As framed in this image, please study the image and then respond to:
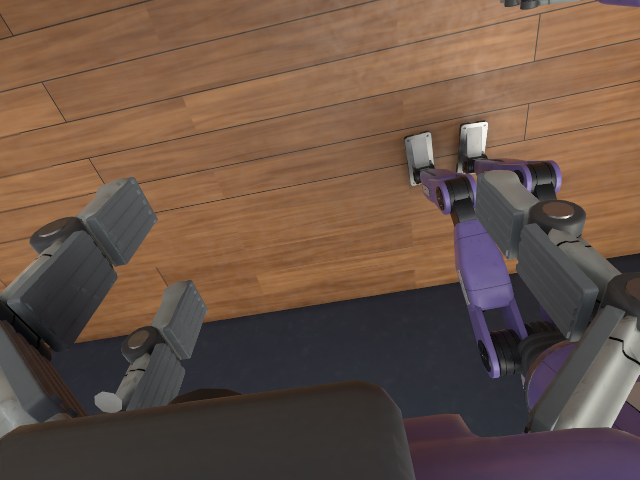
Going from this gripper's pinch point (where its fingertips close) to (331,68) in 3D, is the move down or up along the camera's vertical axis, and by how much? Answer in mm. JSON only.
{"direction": "up", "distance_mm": 572}

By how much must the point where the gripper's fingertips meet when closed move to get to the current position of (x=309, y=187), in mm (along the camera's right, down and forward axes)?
(-43, -208, 1335)

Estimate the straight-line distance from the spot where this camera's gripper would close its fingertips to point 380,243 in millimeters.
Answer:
1533

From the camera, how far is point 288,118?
132.4 cm

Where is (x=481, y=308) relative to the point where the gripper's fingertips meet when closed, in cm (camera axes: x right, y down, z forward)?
(38.9, 17.2, 72.4)

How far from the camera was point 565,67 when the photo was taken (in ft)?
4.069

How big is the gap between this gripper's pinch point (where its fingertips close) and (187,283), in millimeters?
68

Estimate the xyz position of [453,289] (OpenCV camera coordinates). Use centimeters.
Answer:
(65.1, 24.1, 177.7)

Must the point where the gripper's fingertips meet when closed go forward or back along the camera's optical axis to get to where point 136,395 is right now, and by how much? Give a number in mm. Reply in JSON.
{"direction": "back", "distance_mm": 30}

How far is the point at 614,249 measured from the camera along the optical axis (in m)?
1.707

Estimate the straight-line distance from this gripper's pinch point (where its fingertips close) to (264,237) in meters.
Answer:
1.497

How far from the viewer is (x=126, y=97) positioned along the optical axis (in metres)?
1.271

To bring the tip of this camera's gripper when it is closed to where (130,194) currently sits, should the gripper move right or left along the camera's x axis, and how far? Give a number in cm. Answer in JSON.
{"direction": "left", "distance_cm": 6.9}

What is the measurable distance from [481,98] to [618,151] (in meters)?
0.624

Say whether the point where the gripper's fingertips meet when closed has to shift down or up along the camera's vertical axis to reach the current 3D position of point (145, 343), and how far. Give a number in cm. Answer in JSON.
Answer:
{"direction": "down", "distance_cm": 4.7}

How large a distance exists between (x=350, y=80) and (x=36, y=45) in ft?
3.359

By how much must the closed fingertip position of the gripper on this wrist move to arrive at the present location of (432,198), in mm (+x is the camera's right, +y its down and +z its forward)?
(340, -119, 946)

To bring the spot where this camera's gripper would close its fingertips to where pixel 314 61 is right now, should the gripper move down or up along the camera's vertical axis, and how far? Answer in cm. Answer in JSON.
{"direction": "up", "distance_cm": 58.9}

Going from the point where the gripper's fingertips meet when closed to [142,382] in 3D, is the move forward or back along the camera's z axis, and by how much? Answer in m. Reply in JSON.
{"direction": "back", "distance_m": 0.027}

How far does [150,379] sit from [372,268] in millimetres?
1651
